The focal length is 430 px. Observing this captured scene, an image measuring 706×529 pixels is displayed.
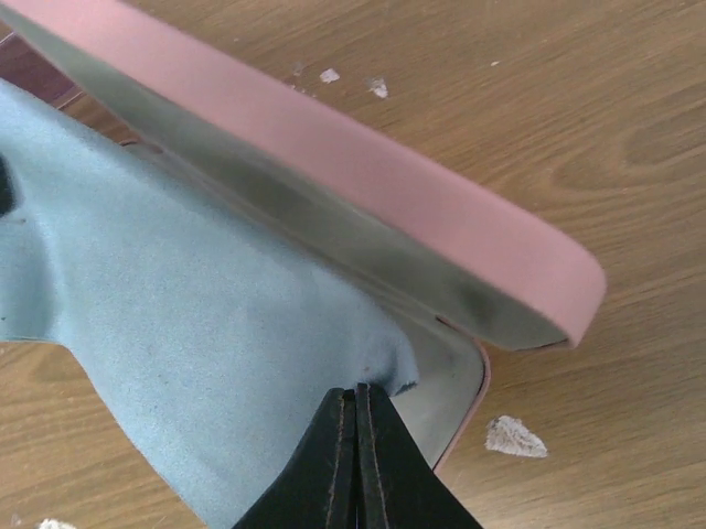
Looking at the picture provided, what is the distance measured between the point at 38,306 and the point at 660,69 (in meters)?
0.206

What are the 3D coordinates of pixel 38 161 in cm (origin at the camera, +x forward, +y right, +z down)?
(11.1, -8.2, -2.7)

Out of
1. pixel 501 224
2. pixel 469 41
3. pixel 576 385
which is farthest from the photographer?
pixel 469 41

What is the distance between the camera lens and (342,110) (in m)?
0.167

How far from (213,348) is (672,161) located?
0.156 meters

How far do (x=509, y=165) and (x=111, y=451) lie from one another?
18.6 centimetres

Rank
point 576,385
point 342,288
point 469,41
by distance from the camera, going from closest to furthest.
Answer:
point 342,288, point 576,385, point 469,41

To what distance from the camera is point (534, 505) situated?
13.9 centimetres

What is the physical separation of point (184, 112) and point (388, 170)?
4.5 cm

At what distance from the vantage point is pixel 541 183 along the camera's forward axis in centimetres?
15.0

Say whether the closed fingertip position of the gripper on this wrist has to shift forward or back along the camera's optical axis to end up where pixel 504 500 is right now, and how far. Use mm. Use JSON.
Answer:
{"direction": "forward", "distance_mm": 45}

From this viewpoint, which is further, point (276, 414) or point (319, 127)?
point (276, 414)

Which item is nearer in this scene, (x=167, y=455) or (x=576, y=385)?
(x=167, y=455)

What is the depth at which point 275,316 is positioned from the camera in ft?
0.325

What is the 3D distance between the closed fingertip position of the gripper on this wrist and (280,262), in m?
0.038

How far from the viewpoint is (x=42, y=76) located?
195 mm

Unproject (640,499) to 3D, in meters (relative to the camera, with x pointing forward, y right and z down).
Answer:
(0.134, 0.090, 0.073)

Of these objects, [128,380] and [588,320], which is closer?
[588,320]

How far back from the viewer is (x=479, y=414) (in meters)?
0.145

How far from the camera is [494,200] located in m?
0.072

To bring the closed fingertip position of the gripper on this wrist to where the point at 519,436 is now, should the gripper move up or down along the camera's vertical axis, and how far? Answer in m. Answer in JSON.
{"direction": "down", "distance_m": 0.024}

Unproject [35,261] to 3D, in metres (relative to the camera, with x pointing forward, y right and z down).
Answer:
(0.109, -0.081, -0.001)

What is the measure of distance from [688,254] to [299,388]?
132 mm

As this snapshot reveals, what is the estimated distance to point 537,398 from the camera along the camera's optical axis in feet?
0.467

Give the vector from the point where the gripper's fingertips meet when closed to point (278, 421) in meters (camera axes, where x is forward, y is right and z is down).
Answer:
(0.004, -0.018, 0.003)

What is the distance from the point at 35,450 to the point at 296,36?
19.9cm

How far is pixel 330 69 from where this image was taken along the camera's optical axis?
0.558 ft
